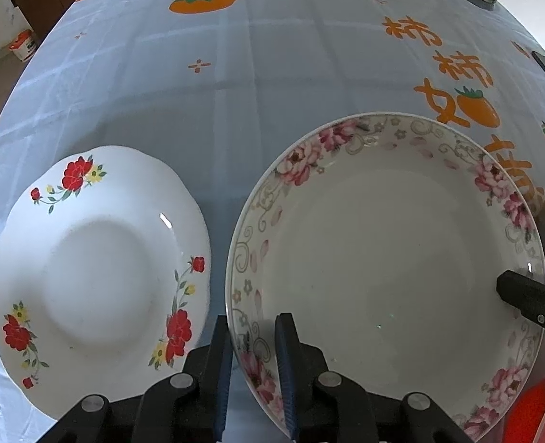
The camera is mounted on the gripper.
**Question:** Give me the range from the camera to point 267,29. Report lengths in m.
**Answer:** 0.261 m

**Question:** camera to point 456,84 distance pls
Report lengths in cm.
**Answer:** 23.9 cm

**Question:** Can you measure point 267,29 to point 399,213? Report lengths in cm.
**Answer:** 23.7 cm

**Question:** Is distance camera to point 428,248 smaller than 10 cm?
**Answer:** No

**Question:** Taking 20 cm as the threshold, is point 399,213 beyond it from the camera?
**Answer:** No

